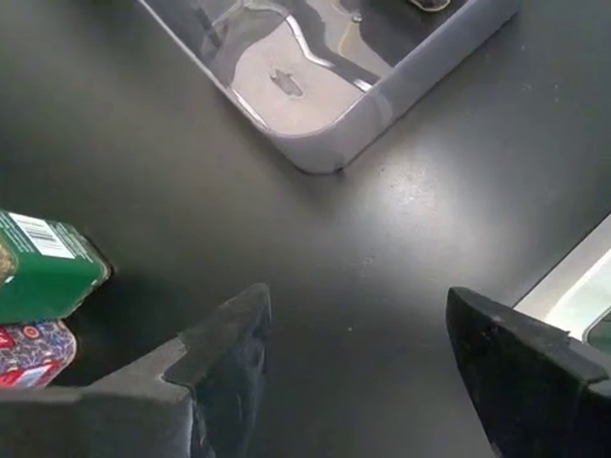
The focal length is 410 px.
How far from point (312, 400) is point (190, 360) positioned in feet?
0.606

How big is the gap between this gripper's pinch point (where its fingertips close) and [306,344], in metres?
0.138

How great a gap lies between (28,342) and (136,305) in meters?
0.056

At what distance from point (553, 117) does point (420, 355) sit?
15.7 cm

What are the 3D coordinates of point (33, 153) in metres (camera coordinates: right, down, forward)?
(-0.179, -0.050, 0.279)

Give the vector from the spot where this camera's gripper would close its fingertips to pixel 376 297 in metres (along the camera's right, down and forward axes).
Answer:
(0.026, 0.019, 0.127)

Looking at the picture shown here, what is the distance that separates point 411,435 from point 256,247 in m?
0.137

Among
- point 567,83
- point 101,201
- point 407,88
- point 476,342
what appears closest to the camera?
point 476,342

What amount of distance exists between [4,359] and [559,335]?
229mm

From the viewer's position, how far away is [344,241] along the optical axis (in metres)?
0.242

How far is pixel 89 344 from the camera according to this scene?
0.837 feet

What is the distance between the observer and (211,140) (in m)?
0.262

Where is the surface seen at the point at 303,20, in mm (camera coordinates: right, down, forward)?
(-1, -131, 261)

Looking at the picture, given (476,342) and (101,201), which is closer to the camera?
(476,342)

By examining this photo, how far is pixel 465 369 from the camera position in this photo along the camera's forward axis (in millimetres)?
94

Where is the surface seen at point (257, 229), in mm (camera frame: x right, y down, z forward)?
(-28, 0, 250)

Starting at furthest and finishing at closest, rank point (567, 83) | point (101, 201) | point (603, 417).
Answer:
point (101, 201), point (567, 83), point (603, 417)

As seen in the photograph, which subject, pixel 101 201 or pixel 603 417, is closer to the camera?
pixel 603 417

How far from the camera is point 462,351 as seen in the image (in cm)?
9.5

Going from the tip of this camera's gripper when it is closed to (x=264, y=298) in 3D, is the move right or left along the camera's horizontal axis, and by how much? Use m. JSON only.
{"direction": "left", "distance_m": 0.025}

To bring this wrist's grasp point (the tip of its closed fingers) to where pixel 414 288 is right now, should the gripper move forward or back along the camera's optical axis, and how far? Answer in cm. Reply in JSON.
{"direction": "forward", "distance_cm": 12.4}

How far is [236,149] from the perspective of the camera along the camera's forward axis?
0.851 feet

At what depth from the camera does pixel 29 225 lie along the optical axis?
208 mm

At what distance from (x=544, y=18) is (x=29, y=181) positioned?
0.340 meters

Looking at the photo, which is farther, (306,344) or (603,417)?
(306,344)

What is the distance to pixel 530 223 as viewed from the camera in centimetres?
22.8

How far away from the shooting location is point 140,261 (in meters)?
0.258
